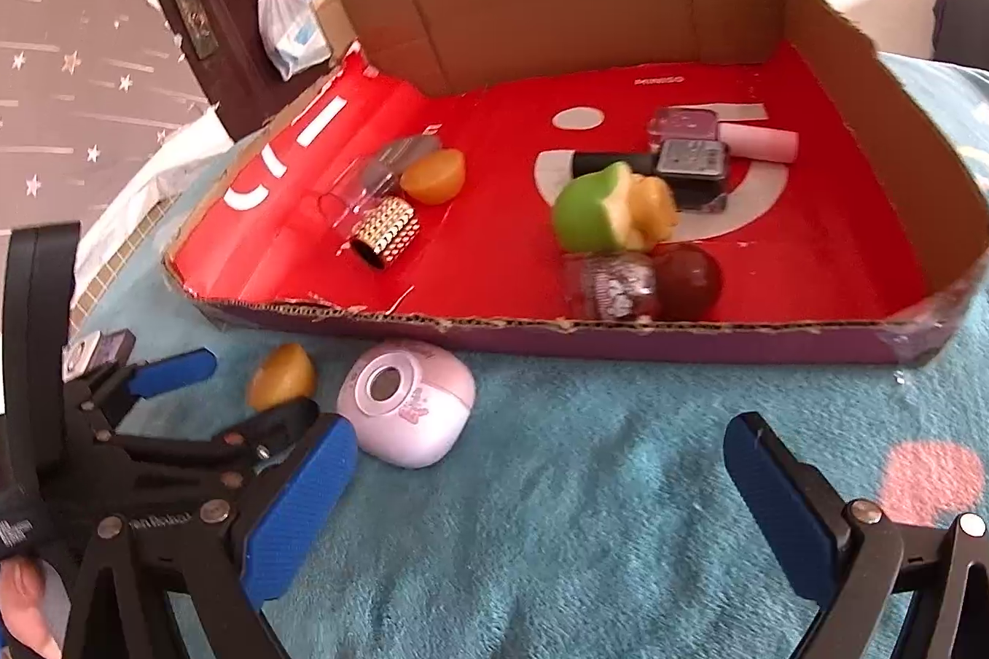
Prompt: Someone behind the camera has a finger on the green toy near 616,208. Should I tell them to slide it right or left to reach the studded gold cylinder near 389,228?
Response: Left.

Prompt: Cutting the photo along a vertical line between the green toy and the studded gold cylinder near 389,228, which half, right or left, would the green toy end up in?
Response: Right.

